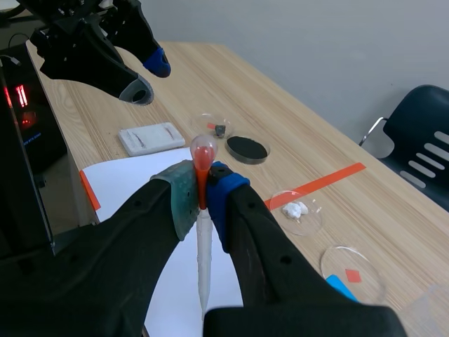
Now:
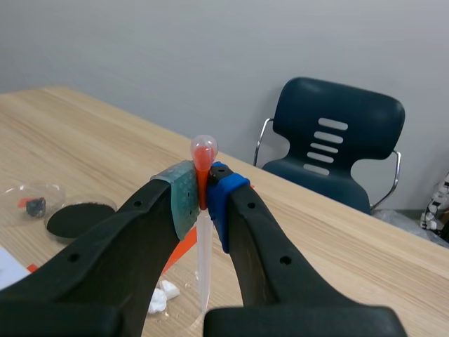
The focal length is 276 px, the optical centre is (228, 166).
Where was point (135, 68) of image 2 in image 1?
[275, 41]
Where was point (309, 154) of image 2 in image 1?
[410, 162]
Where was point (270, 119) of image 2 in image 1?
[384, 118]
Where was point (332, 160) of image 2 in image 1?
[433, 175]
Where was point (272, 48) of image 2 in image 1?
[412, 51]
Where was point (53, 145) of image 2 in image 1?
[222, 91]
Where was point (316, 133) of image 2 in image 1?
[426, 144]
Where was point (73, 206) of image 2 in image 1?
[239, 137]
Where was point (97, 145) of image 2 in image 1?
[250, 100]
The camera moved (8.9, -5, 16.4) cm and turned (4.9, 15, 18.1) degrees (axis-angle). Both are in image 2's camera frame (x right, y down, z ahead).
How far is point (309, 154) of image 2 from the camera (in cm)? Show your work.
Same point in image 1: (410, 162)
Lens distortion: small
With the camera's turn undone = (410, 162) rotated by (-4.9, -15, -18.1) degrees = (315, 145)
Shift in y = 145 - 154 = -9 px, too small to triangulate
Depth by eye ~ 113.0 cm
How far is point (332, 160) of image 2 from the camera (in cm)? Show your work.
Same point in image 1: (433, 175)
Lens distortion: small
With the camera's turn undone = (433, 175) rotated by (-4.9, -15, -18.1) degrees = (335, 151)
Shift in y = 151 - 160 = -9 px, too small to triangulate
Depth by eye ~ 111.2 cm
